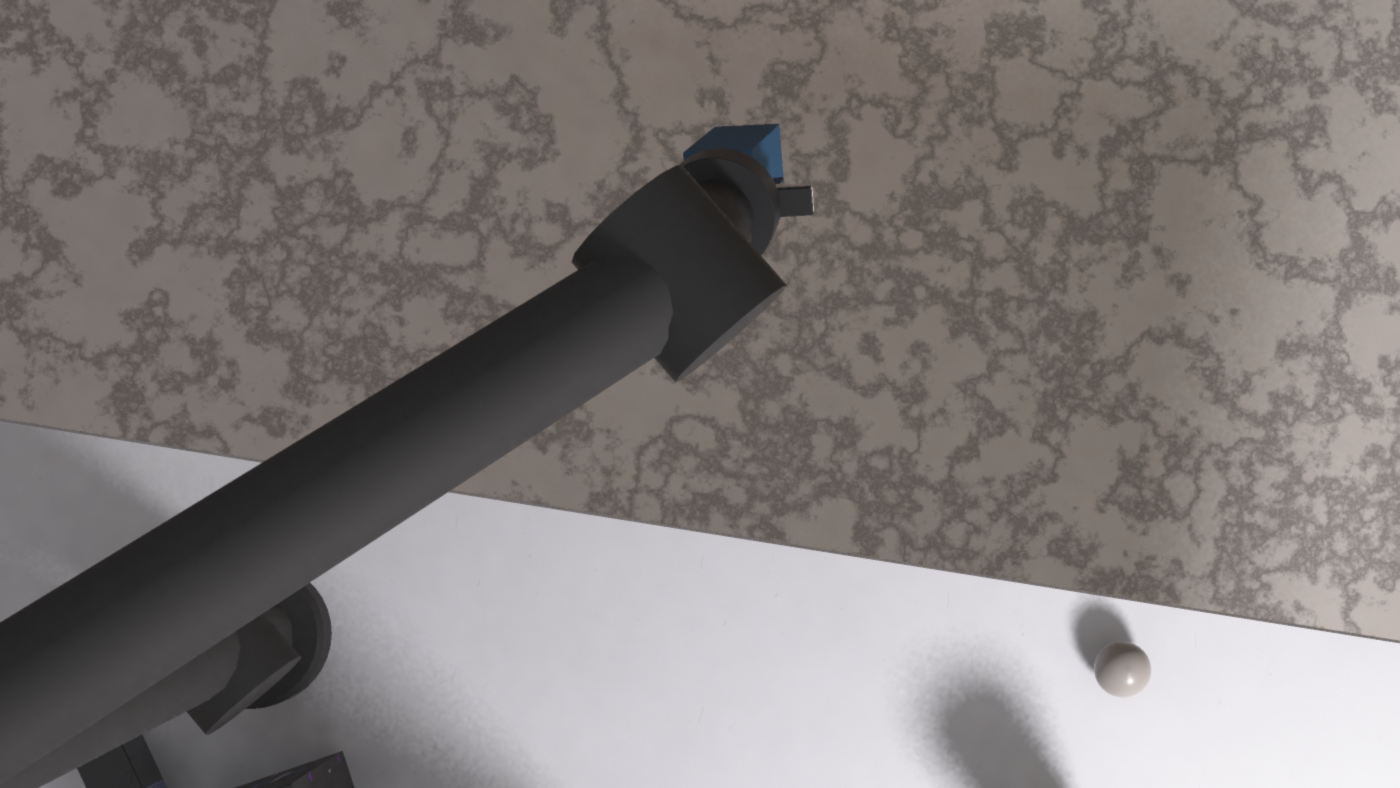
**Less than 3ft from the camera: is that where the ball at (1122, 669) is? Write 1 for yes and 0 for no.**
0

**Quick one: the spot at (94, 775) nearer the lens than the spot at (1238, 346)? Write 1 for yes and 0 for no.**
1

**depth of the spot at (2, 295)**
roughly 7ft

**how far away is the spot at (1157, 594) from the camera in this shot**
roughly 7ft

